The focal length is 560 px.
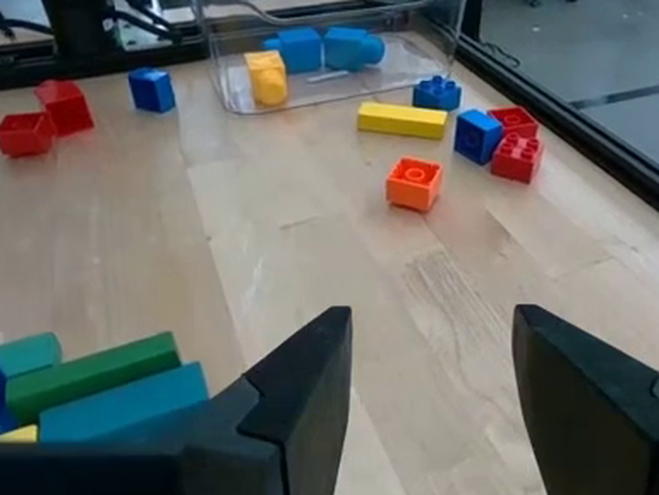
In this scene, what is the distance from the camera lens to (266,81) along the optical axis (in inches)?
19.58

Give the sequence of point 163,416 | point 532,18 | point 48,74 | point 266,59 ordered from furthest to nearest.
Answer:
point 532,18, point 48,74, point 266,59, point 163,416

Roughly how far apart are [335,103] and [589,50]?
2.781 meters

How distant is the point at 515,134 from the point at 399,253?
14.8 cm

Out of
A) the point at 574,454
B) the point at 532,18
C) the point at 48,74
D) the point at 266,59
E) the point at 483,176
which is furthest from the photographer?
the point at 532,18

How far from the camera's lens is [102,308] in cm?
33.2

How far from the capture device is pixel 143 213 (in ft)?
1.312

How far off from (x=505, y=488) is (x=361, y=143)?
0.299 m

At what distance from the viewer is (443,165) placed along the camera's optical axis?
1.417 feet

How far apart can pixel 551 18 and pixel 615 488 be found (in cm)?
360.9

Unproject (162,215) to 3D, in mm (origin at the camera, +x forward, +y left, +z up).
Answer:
(397, 115, 22)

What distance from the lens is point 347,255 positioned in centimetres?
35.7

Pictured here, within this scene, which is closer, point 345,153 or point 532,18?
point 345,153

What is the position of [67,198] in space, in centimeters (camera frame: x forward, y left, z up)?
(41.8, 18.8, 3.6)

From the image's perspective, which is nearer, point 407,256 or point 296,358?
point 296,358

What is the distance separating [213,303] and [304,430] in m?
0.269

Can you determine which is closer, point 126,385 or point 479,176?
point 126,385

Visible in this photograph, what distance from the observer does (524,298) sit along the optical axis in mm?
320

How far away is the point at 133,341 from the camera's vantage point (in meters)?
0.284

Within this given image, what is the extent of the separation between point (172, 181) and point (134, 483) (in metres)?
0.410

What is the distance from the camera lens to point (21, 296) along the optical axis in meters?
0.342

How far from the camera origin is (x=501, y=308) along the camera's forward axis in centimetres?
31.5

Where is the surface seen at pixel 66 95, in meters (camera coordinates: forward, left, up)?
(0.482, 0.220, 0.128)
